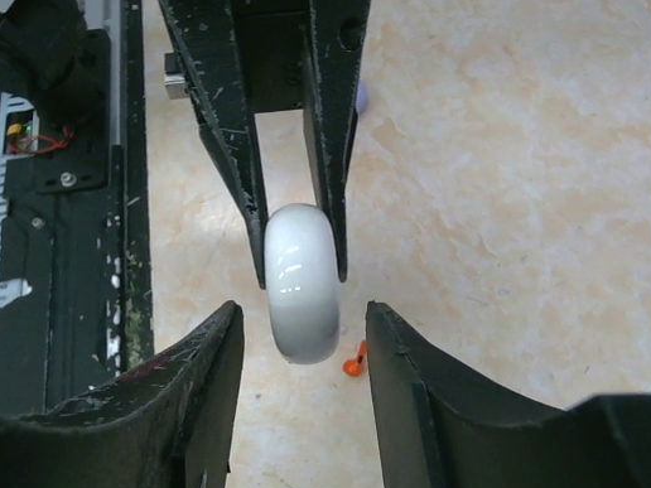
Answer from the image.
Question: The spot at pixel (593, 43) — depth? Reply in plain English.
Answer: It's about 53.2 cm away.

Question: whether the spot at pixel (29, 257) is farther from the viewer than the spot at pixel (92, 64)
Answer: no

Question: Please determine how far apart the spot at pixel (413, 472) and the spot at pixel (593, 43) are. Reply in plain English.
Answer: Estimated: 58.7 cm.

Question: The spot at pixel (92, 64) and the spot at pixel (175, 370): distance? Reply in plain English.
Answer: Somewhere around 53.8 cm.

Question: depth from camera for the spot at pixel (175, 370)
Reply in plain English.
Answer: The camera is 9.1 cm from the spot at pixel (175, 370).

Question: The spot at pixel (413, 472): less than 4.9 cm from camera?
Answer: no

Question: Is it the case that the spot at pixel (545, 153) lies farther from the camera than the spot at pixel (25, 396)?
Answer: yes

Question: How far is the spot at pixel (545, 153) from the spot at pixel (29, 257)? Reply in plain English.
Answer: Around 50.4 cm.

